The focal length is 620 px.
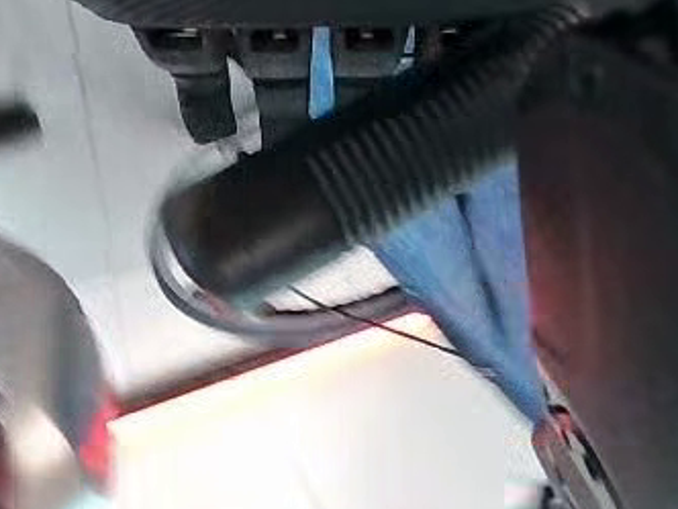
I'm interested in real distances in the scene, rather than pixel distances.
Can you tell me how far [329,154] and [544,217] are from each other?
0.144 ft

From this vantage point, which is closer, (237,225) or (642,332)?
(642,332)

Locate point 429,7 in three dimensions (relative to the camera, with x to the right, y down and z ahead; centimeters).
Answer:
(1.1, -2.9, 7.1)

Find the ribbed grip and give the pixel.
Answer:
(352,187)

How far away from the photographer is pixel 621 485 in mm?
77

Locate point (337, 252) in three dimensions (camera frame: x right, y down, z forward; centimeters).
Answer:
(0.0, -0.1, 11.3)

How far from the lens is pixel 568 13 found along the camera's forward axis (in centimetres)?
7.6

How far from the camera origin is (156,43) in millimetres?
106

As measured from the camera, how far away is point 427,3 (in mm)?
70

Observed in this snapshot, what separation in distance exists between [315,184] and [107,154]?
0.889 m

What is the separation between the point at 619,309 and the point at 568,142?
1.8 centimetres

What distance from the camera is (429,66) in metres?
0.111

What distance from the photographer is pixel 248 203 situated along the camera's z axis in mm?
107

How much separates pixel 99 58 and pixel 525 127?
0.855m

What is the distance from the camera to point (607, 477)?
0.262 ft

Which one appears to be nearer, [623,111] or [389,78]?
[623,111]

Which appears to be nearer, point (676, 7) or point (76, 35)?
point (676, 7)

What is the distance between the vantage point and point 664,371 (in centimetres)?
6.3
